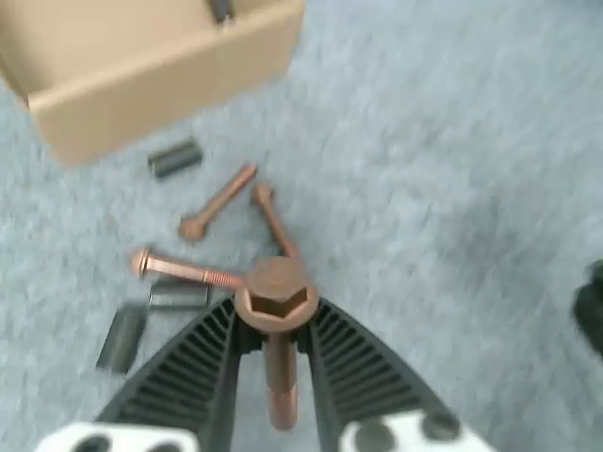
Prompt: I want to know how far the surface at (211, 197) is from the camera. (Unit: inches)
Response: 12

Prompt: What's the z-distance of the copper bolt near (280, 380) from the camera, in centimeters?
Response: 13

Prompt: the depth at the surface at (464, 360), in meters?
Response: 0.30

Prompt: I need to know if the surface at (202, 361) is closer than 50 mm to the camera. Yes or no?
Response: No.

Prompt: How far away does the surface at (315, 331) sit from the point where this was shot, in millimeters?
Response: 107

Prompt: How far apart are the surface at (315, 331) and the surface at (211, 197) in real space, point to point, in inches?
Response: 8

